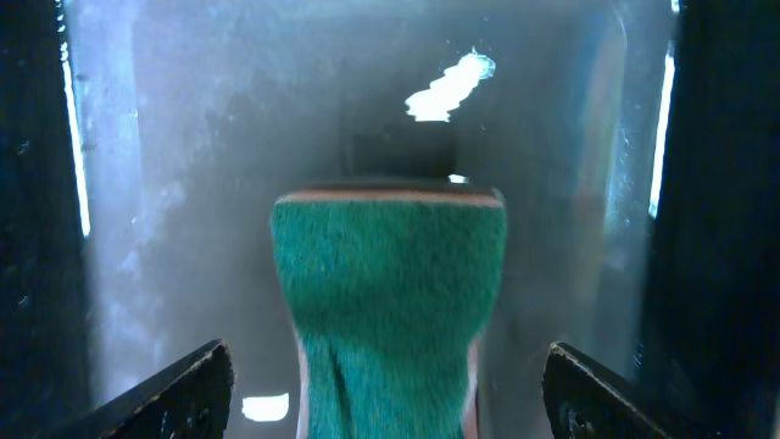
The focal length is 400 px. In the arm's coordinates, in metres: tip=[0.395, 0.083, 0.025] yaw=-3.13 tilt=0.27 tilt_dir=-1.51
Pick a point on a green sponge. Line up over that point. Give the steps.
Green sponge: pixel (388, 255)
Spot straight below the gripper: (385, 363)
Error right in the image ≈ 0.000 m
Error up in the image ≈ 0.028 m
Image right, in the arm's axes = (cos(yaw), sin(yaw)) = (cos(-3.13), sin(-3.13)) = (-1.000, -0.012)
Image up, in the arm's axes = (-sin(yaw), cos(yaw)) = (0.012, -1.000)
Move = error right × image right + error up × image up = 0.000 × (-1.000, -0.012) + 0.028 × (0.012, -1.000) = (0.000, -0.028) m
Goal = tip + move = (0.395, 0.083) + (0.000, -0.028) = (0.395, 0.055) m
Length of the move = √(0.000² + (-0.028)²) = 0.028 m
Lined up before the move (within 0.02 m)? 0.028 ≥ 0.02, so no
